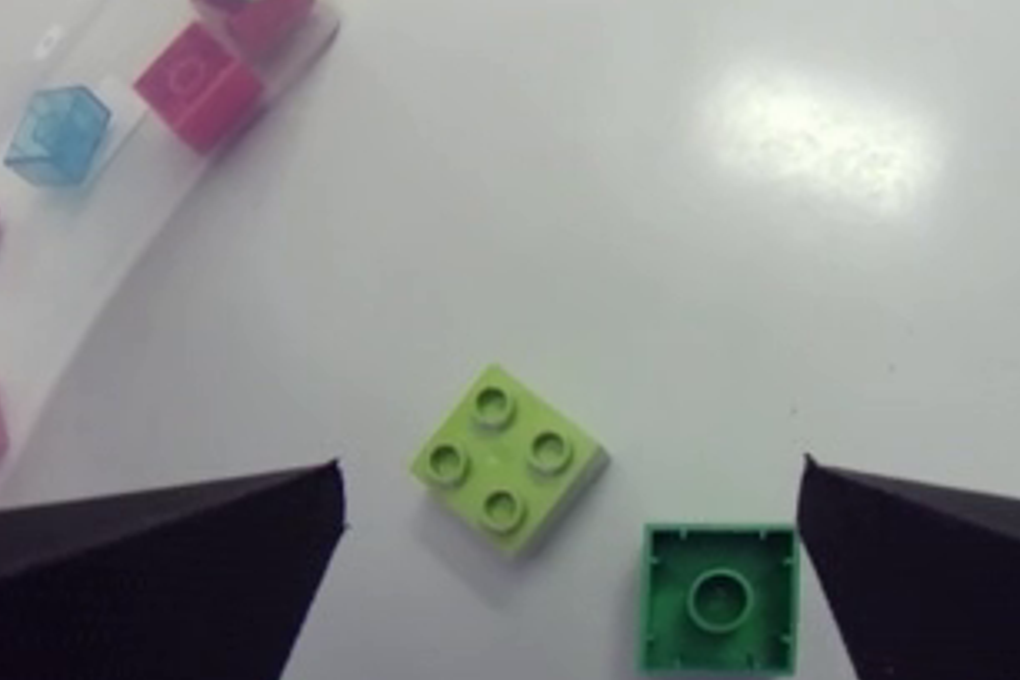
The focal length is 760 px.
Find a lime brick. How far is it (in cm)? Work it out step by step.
Location: (508, 461)
Edge pixels: (450, 417), (564, 509)
Size in the image = sqrt((564 - 450)^2 + (509 - 417)^2) = 146 px
Real size: about 3.3 cm
Depth = focal length * real size / size in the image = 760 * 3.3 / 146 = 17.2 cm
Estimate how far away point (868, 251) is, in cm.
18.3
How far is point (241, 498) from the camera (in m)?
0.077
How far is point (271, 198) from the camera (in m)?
0.220
